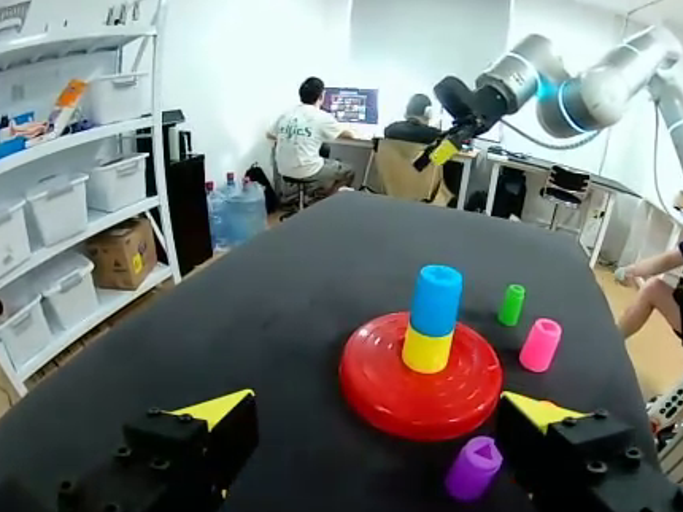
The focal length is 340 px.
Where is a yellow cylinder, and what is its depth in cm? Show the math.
Position in the image: (426, 353)
Edges: (404, 348), (448, 354)
Size in pixels = √((448 - 404)² + (354 - 348)²) = 44 px
Actual size ≈ 4.3 cm
Distance from the camera = focal length · actual size / size in pixels = 340 · 4.3 / 44 = 33.2 cm
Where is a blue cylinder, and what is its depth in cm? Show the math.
Position in the image: (440, 283)
Edges: (413, 296), (458, 305)
Size in pixels = √((458 - 413)² + (305 - 296)²) = 46 px
Actual size ≈ 4.1 cm
Distance from the camera = focal length · actual size / size in pixels = 340 · 4.1 / 46 = 30.3 cm
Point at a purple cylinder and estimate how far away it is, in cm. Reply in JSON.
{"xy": [478, 461], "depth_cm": 19.9}
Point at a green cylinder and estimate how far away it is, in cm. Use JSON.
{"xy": [510, 310], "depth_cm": 42.7}
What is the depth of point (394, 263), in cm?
58.1
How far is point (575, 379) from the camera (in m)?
0.34
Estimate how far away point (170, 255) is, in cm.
148.0
